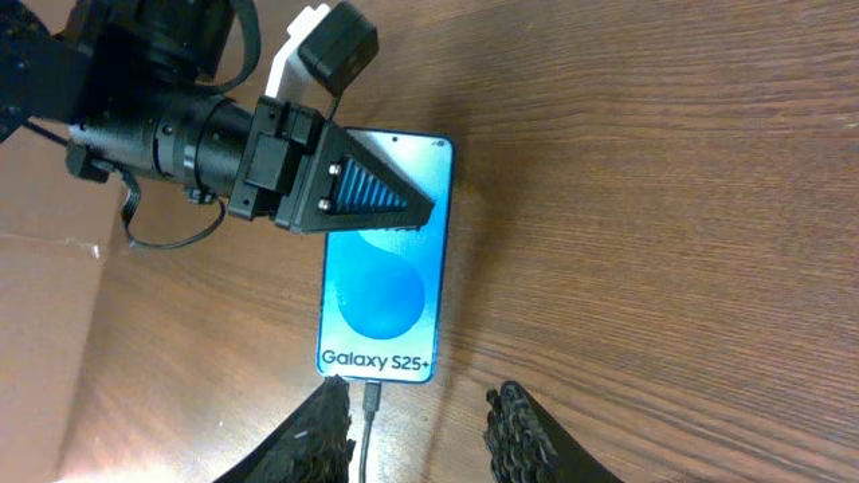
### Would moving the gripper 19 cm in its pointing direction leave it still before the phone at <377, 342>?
No.

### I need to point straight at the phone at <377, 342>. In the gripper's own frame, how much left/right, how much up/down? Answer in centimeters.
3.1 left; 10.3 down

